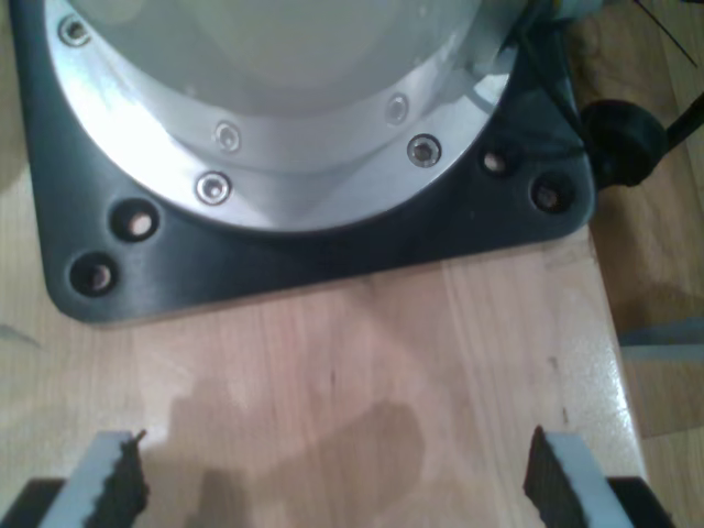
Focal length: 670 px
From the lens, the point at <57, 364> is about 6.9 inches away.
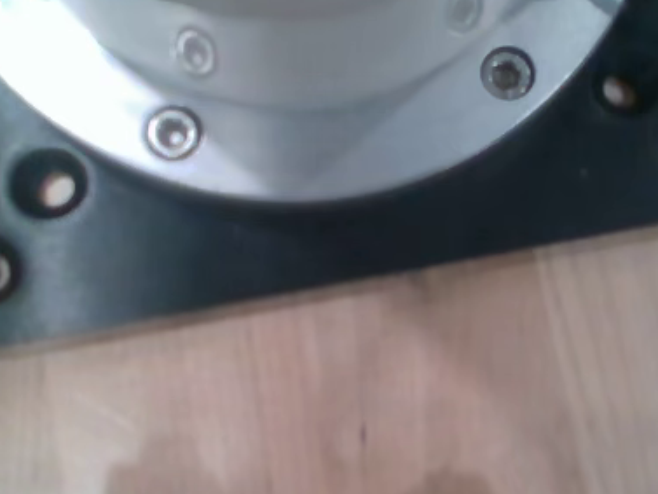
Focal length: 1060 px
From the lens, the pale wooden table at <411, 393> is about 7.0 inches away.
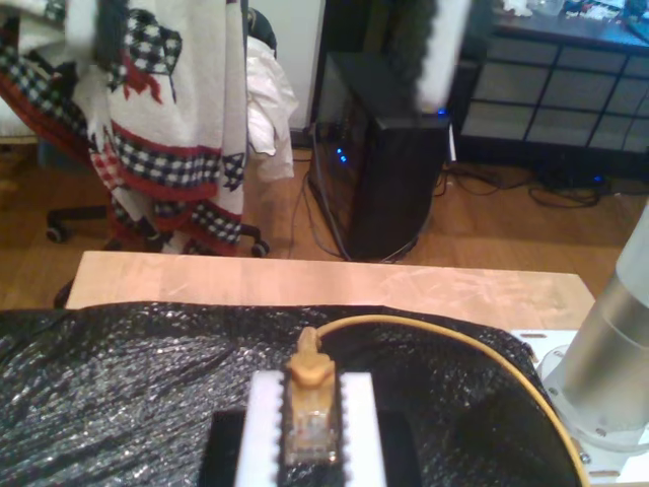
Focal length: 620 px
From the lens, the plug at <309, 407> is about 4.9 inches away.
